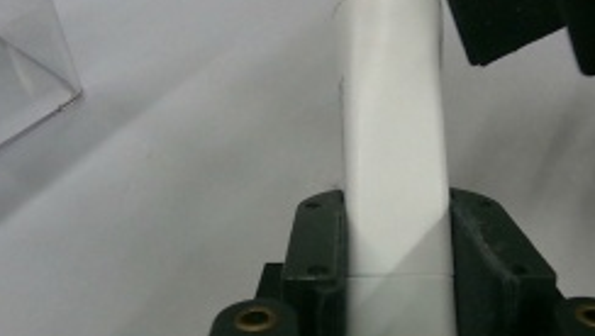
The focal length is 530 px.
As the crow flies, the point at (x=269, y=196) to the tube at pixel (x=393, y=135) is 110 mm.
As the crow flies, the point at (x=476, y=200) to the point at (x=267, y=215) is 109 mm.
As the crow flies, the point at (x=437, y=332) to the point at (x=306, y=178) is 123 mm.
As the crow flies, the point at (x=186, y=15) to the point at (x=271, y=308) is 212 mm.
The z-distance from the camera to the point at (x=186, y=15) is 256 mm.
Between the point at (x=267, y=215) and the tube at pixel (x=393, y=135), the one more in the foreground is the tube at pixel (x=393, y=135).
